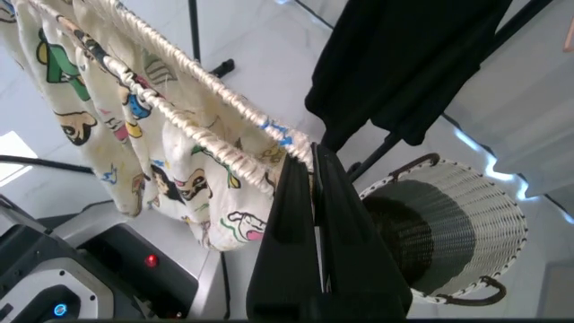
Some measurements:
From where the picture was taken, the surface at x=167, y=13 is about 136 centimeters away.
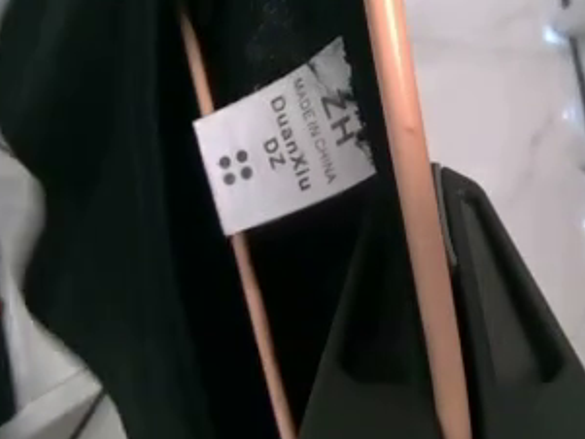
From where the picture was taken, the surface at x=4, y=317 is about 77 centimeters away.
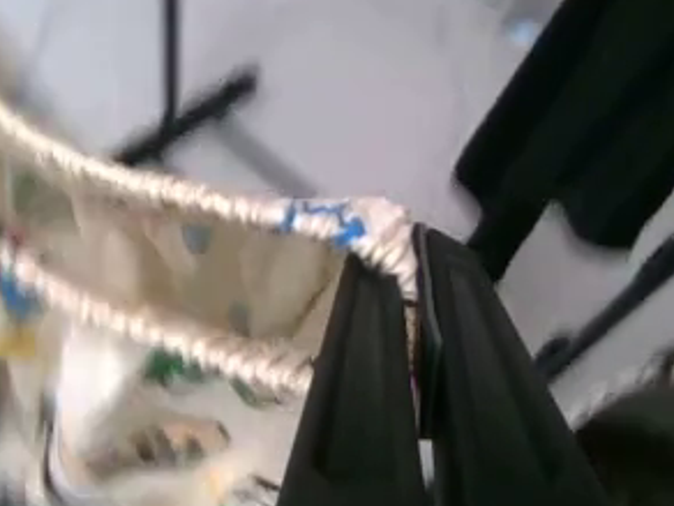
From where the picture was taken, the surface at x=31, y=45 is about 132 centimeters away.
